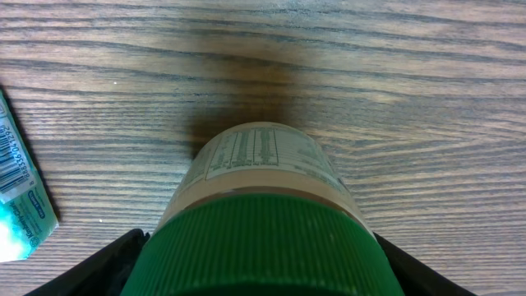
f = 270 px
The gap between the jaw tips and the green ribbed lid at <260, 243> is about 0.041 metres.
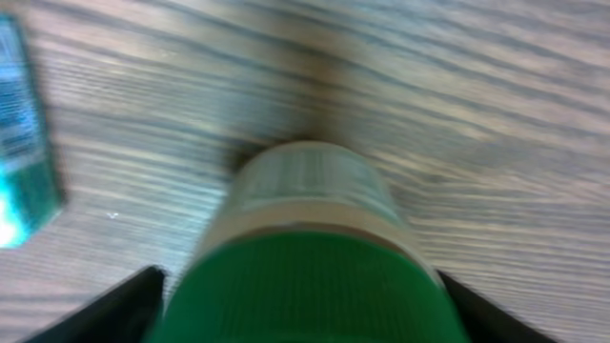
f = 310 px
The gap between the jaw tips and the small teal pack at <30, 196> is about 0.102 metres.
